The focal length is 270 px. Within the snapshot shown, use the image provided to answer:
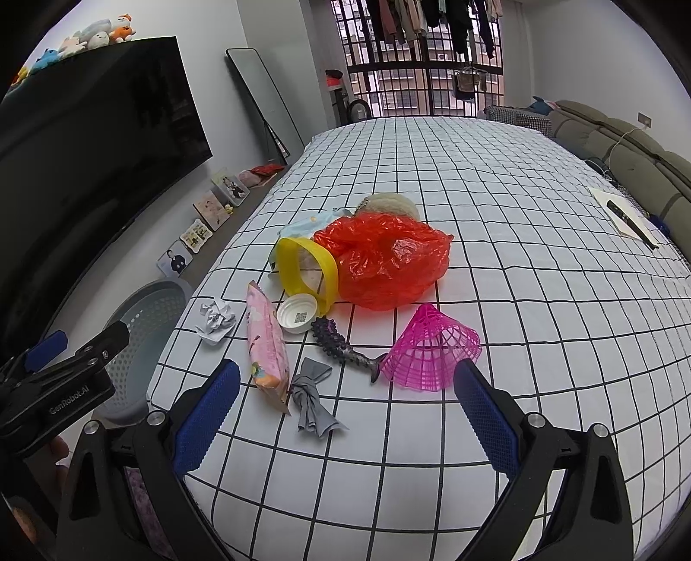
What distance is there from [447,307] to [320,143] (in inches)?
27.96

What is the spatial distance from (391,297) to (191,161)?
1331 mm

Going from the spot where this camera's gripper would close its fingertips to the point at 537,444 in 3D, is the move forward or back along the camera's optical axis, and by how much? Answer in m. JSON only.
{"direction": "back", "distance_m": 0.078}

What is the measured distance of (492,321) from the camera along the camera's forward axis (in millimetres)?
204

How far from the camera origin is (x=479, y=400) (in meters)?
0.084

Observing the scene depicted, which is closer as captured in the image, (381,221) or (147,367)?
(381,221)

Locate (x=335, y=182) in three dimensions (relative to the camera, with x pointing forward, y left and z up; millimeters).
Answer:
(462, 20, 208)

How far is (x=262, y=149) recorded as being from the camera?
1849 mm

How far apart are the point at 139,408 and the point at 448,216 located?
1.536 ft

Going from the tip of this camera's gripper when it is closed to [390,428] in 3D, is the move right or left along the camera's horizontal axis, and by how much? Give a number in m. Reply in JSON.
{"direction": "right", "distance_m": 0.029}

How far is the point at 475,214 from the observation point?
320 mm

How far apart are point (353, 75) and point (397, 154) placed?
3.635 meters

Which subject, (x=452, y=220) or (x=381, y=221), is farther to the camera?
(x=452, y=220)

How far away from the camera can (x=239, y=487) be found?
5.58 inches

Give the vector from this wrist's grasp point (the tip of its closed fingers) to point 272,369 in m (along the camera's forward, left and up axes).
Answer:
(0.049, 0.054, -0.017)

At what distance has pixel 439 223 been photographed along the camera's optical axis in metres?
0.317

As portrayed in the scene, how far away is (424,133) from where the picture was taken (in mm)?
661

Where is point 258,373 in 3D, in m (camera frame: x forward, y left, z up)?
(0.169, 0.060, -0.054)

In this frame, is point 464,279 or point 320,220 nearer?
point 464,279

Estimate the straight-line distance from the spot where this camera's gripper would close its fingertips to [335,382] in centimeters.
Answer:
7.4

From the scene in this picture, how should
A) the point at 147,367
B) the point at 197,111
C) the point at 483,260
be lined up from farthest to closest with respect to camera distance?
the point at 197,111 → the point at 147,367 → the point at 483,260

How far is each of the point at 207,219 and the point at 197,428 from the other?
1.362 meters

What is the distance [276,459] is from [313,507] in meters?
0.044

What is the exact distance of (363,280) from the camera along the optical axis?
20.2 cm

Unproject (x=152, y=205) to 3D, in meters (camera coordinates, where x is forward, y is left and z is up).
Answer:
(0.917, 0.878, 0.403)

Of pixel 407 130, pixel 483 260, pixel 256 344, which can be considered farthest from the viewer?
pixel 407 130

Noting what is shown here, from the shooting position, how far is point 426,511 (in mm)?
117
